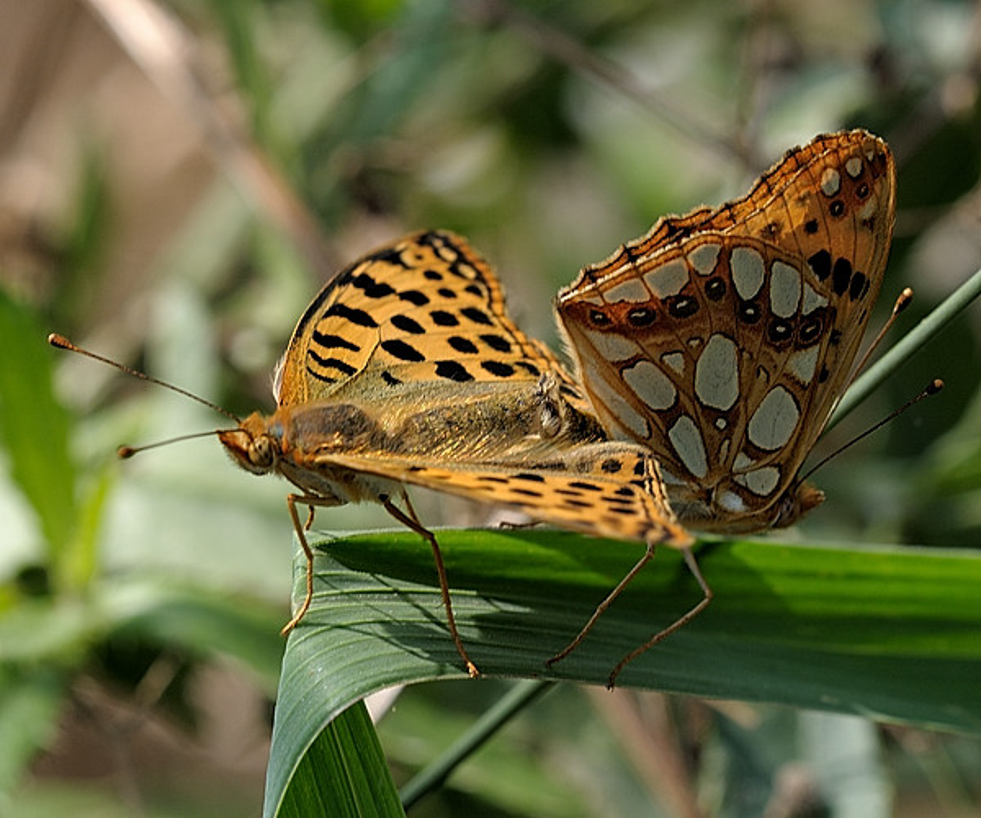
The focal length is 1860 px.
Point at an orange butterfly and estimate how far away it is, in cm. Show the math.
Position in the image: (440, 409)
Endpoints: (53, 341), (690, 537)
Size in pixels = √((690 − 53)² + (537 − 341)²) = 666 px
Real size ≈ 3.2 cm
Depth = focal length × real size ÷ size in pixels = 1860 × 3.2 ÷ 666 = 8.9 cm
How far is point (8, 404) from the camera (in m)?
0.11
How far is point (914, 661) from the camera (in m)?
0.08
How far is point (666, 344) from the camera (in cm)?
8.7
